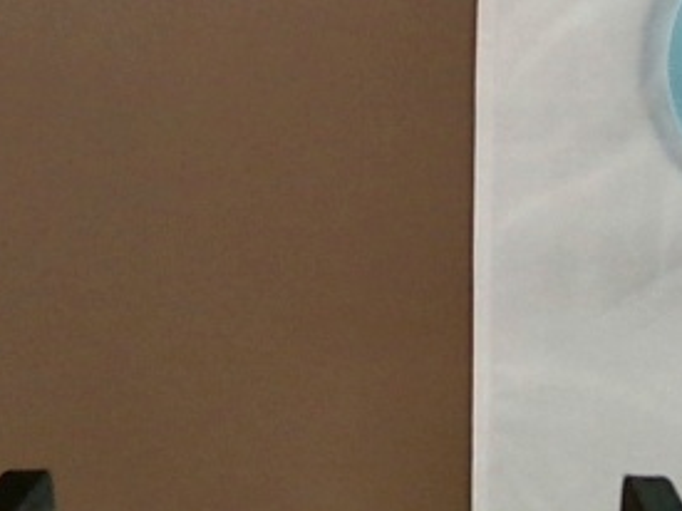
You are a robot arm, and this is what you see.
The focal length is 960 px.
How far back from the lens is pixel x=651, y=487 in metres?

Estimated at 0.146m.

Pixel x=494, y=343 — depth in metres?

Maybe 0.631m.

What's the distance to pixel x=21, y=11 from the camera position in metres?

Roughly 0.605m.

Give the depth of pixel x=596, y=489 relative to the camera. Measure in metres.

0.652m, roughly.

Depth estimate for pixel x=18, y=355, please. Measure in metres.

Its depth is about 0.671m.

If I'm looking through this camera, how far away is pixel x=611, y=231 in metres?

Estimated at 0.601m.

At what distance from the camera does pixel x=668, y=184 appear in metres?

I'd say 0.589m.

